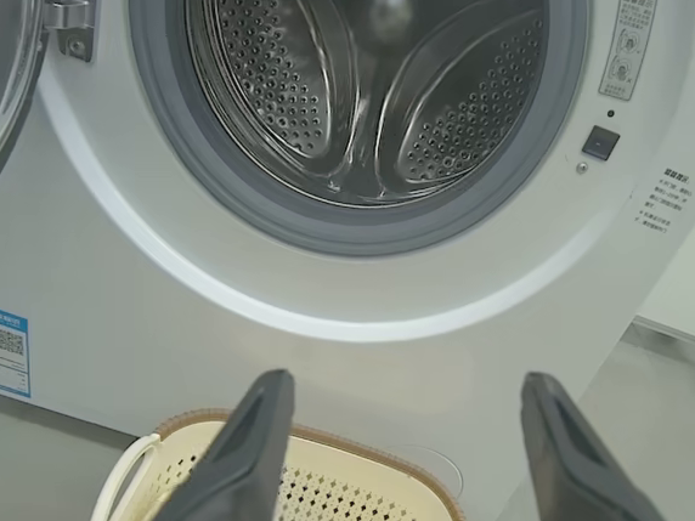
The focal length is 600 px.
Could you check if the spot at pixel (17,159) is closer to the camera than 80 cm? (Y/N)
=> Y.
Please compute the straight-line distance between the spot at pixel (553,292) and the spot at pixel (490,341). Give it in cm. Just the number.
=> 7
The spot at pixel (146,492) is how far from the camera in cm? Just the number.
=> 50
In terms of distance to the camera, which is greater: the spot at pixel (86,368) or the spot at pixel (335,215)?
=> spot at pixel (86,368)
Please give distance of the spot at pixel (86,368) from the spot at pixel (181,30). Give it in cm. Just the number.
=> 34
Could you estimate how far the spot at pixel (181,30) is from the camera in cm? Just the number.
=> 47
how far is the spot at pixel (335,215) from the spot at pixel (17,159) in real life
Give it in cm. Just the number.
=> 26
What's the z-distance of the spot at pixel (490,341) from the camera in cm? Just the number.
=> 52
